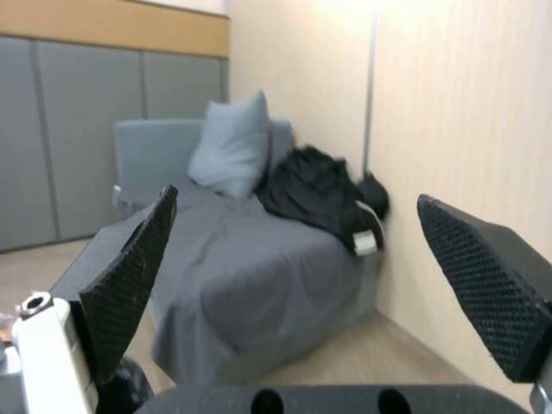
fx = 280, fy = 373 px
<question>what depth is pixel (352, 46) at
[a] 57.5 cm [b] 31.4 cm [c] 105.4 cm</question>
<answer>[c] 105.4 cm</answer>
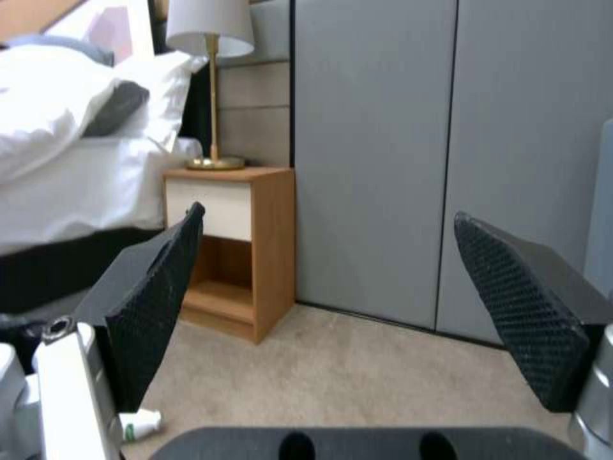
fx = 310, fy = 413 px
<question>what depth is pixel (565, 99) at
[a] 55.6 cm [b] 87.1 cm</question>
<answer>[b] 87.1 cm</answer>
